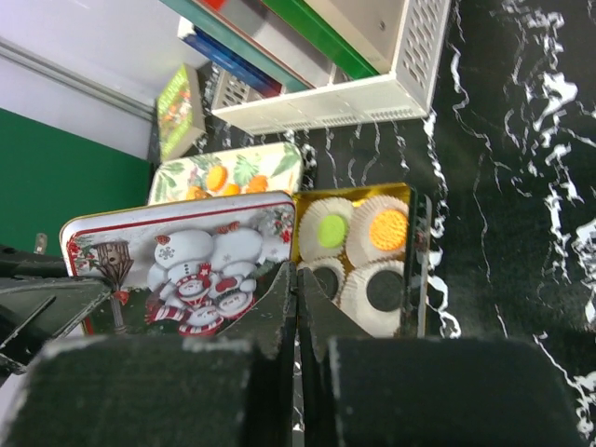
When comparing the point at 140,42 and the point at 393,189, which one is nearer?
the point at 393,189

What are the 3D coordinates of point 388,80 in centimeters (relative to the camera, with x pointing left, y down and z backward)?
(-8.9, -15.0, -37.0)

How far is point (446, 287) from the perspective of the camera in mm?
374

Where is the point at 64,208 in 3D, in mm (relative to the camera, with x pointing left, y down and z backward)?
(471, -38, -717)

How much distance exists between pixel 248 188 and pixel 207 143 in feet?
0.669

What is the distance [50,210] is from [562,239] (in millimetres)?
811

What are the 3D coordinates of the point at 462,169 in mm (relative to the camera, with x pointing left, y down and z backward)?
(-172, -63, -388)

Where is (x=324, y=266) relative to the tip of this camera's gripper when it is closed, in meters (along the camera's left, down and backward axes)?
(-0.031, 0.030, -0.313)

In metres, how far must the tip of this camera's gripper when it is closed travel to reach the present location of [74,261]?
0.168

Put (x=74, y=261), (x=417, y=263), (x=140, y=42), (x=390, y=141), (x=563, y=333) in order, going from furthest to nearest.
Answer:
(x=140, y=42) → (x=390, y=141) → (x=417, y=263) → (x=563, y=333) → (x=74, y=261)

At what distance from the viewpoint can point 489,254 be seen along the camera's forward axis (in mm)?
354

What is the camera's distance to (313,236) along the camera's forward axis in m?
0.485

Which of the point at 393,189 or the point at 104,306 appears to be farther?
the point at 393,189

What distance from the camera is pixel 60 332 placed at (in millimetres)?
246

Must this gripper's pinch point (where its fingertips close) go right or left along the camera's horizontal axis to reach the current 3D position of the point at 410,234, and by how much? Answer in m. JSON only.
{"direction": "right", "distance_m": 0.108}

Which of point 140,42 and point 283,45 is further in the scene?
point 140,42

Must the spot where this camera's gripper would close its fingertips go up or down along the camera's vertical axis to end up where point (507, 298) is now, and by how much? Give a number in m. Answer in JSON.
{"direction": "down", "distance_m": 0.047}

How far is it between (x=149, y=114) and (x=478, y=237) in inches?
36.43

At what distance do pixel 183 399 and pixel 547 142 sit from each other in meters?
0.405

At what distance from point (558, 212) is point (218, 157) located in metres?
0.537

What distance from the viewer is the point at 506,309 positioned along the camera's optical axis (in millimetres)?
334

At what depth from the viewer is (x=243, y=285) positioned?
1.020 feet

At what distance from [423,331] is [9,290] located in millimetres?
352

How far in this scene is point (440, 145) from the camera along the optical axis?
1.345ft

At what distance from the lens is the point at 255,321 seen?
0.088 m

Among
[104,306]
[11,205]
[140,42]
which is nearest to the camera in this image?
[104,306]

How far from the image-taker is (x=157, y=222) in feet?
0.816
